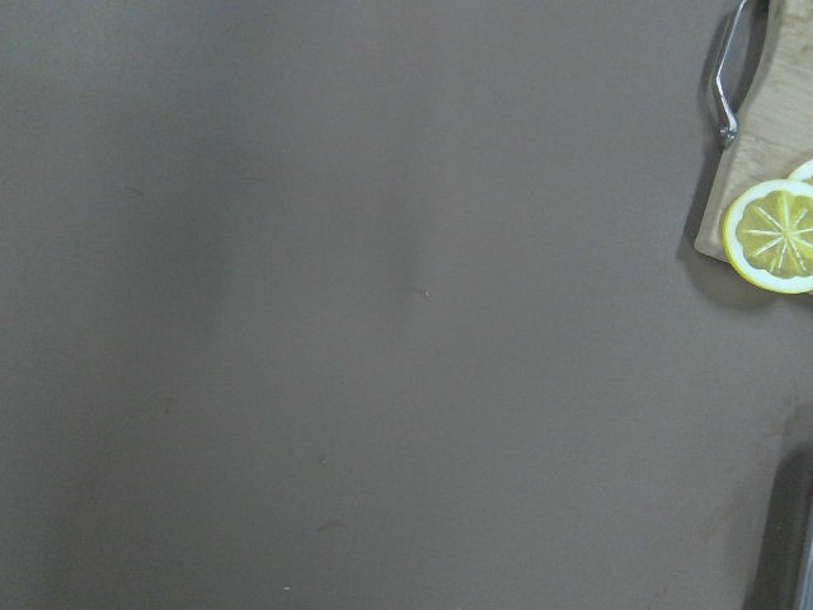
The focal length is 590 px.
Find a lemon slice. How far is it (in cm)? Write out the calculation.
Position in the image: (769, 221)
Edge pixels: (767, 182), (767, 289)
Size in pixels = 289 - 182 = 107 px
True size: about 5.4 cm
Distance from the camera = focal length * true size / size in pixels = 590 * 5.4 / 107 = 29.8 cm
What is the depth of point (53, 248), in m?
0.313
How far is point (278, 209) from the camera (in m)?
0.318
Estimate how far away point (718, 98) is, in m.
0.323
